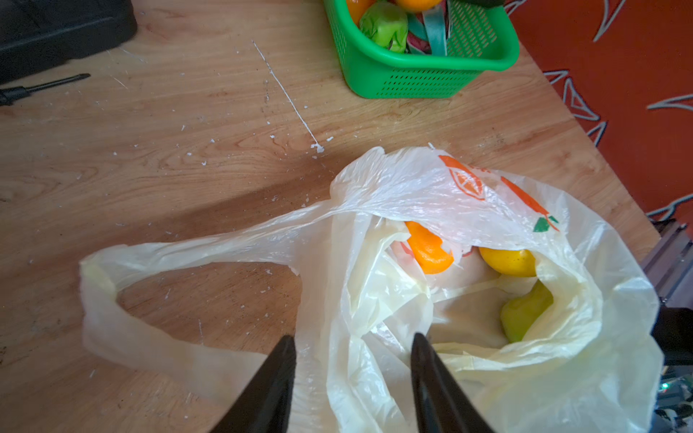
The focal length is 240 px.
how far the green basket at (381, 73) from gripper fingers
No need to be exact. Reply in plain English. The separation between the fingertips and the green basket at (381, 73) measures 11 inches.
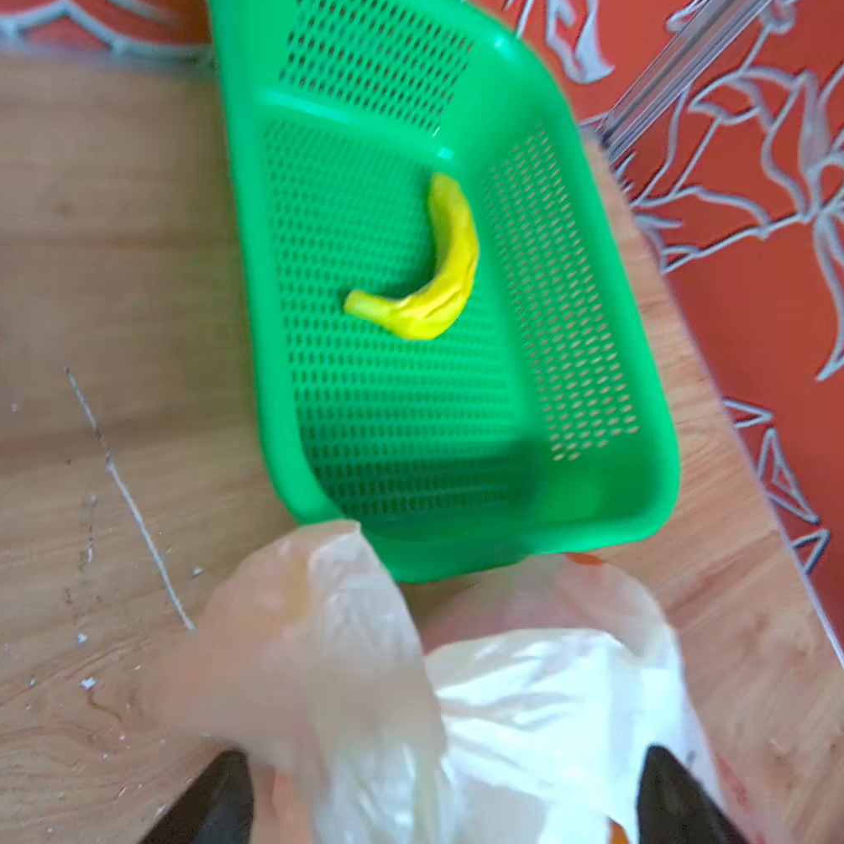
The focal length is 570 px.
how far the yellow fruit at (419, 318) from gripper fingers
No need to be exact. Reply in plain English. The separation between the fingertips and the yellow fruit at (419, 318) measures 12 inches.
